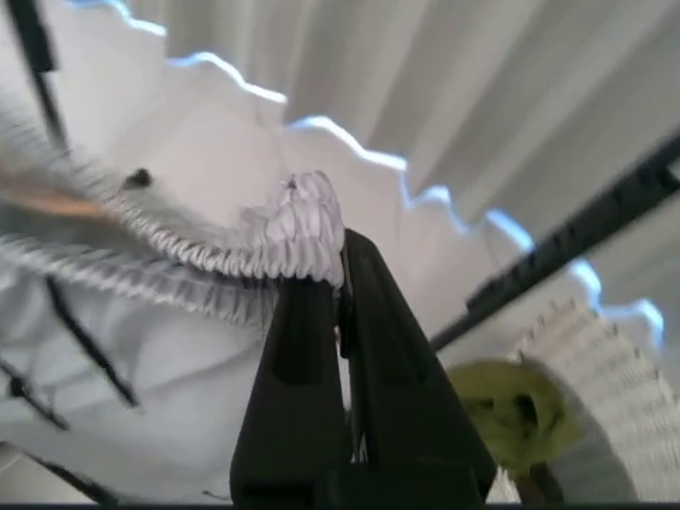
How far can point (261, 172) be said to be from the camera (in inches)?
48.40

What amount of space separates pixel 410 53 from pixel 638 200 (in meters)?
0.817

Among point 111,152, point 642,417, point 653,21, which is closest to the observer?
point 642,417

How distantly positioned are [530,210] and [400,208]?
0.340 metres

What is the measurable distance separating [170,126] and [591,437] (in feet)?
3.846

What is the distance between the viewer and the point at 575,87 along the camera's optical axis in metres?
0.967

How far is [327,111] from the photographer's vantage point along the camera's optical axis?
4.353 feet

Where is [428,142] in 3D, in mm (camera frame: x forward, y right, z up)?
(1237, 228, 298)

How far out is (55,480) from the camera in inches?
22.55

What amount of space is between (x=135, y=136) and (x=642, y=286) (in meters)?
1.374

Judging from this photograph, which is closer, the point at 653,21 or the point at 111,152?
the point at 653,21

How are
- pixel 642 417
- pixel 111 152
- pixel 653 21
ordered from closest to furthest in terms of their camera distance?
pixel 642 417, pixel 653 21, pixel 111 152

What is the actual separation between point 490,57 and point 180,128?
79.4 cm

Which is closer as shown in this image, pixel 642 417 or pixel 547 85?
pixel 642 417

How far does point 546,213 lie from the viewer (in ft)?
4.086

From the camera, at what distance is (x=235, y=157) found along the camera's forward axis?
1.229 metres

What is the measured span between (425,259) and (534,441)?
778 mm

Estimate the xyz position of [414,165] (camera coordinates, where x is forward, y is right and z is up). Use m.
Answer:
(1.314, 0.203, 0.254)

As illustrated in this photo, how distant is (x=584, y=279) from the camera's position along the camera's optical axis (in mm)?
1359

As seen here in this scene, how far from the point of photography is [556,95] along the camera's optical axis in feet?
3.273

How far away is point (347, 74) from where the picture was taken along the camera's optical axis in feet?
3.974

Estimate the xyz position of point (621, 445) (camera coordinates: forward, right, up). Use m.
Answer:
(0.727, 0.420, -0.287)

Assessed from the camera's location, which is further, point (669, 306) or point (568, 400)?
point (669, 306)
